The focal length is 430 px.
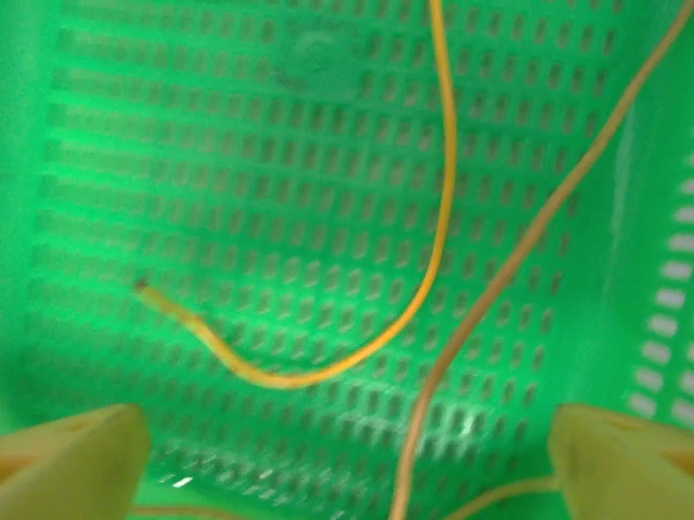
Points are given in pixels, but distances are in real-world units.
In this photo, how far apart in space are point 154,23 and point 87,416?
0.118 m

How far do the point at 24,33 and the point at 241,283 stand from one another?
0.106m

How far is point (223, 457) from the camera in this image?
0.465 feet

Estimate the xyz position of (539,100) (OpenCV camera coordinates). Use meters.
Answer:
(0.055, -0.048, 0.122)

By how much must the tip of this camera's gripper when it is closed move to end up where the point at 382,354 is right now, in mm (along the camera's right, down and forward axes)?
(10, -7, 40)

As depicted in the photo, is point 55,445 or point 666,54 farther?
point 666,54

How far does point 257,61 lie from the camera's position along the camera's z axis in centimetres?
13.1

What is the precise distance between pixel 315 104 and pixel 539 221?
0.249 ft

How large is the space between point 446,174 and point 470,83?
27mm

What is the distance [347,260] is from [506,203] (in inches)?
1.99

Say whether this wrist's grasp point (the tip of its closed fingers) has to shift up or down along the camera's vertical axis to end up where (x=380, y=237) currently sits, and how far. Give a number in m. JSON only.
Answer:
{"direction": "up", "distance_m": 0.044}

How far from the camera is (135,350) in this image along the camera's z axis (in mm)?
143

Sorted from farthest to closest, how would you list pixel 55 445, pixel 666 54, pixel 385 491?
pixel 385 491, pixel 666 54, pixel 55 445

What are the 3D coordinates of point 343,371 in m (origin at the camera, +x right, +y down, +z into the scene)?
(-0.001, 0.034, 0.136)

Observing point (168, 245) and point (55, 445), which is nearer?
point (55, 445)

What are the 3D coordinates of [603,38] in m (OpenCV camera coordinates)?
(0.072, -0.064, 0.119)

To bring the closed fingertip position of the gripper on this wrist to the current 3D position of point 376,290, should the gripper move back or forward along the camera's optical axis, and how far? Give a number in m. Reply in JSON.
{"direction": "forward", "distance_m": 0.039}

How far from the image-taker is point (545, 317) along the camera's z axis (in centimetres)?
12.7

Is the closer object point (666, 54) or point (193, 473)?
point (666, 54)

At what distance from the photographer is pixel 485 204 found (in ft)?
0.414

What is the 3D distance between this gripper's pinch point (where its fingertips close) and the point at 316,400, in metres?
0.046

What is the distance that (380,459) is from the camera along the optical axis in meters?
0.137

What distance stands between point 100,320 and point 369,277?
92 mm

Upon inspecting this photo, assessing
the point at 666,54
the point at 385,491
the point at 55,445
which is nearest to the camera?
the point at 55,445

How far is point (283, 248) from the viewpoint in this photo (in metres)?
0.135

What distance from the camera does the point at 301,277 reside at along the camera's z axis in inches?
5.30

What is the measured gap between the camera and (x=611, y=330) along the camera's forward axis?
117 millimetres
